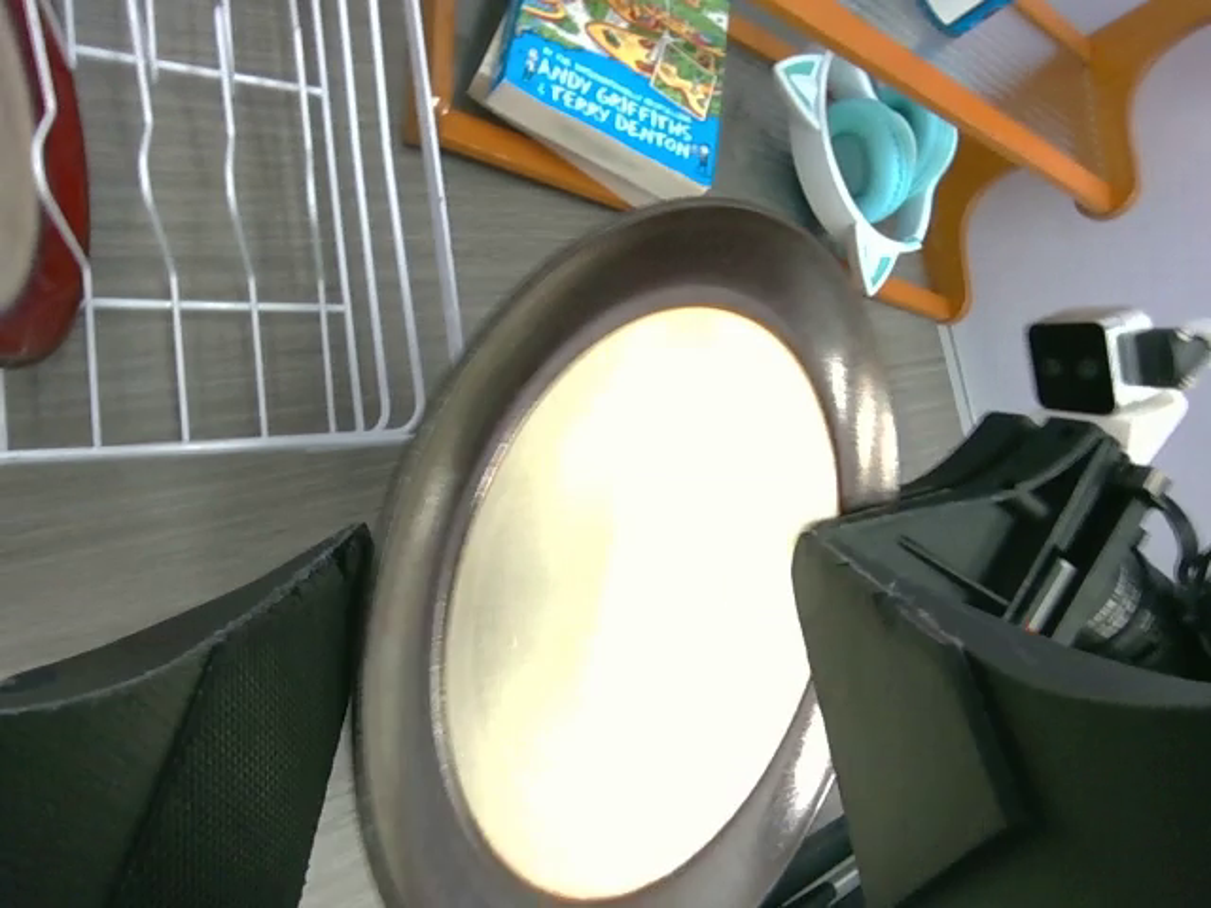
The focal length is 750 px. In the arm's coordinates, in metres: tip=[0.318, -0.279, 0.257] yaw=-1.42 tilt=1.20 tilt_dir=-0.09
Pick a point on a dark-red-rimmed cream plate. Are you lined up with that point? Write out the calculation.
Dark-red-rimmed cream plate: pixel (591, 727)
Spot straight below the gripper: (525, 563)
Offset right in the picture ≈ 0.032 m
Offset up in the picture ≈ -0.040 m
Picture right, in the arm's axes = (cos(yaw), sin(yaw)) = (cos(-1.42), sin(-1.42)) = (0.150, -0.989)
Picture up, in the arm's axes = (-sin(yaw), cos(yaw)) = (0.989, 0.150)
Move = offset right * picture right + offset up * picture up = 0.032 * (0.150, -0.989) + (-0.040) * (0.989, 0.150) = (-0.035, -0.038) m
Goal = tip + move = (0.318, -0.279) + (-0.035, -0.038) = (0.283, -0.317) m
Distance to move = sqrt((-0.035)^2 + (-0.038)^2) = 0.052 m
Lined up (within 0.02 m)? 0.052 >= 0.02, so no
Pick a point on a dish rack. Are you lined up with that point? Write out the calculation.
Dish rack: pixel (271, 307)
Spot straight below the gripper: (525, 563)
Offset right in the picture ≈ -0.039 m
Offset up in the picture ≈ 0.137 m
Picture right, in the arm's axes = (cos(yaw), sin(yaw)) = (cos(-1.42), sin(-1.42)) = (0.150, -0.989)
Picture up, in the arm's axes = (-sin(yaw), cos(yaw)) = (0.989, 0.150)
Move = offset right * picture right + offset up * picture up = -0.039 * (0.150, -0.989) + 0.137 * (0.989, 0.150) = (0.130, 0.059) m
Goal = tip + move = (0.318, -0.279) + (0.130, 0.059) = (0.448, -0.220) m
Distance to move = sqrt(0.130^2 + 0.059^2) = 0.143 m
Lined up (within 0.02 m)? 0.143 >= 0.02, so no
